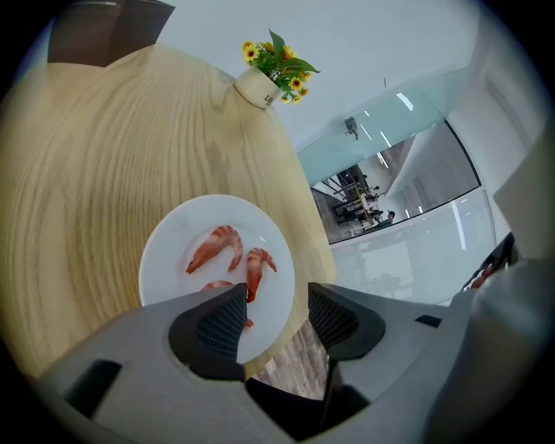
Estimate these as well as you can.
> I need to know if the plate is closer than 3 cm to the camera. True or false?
false
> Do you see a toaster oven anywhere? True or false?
false
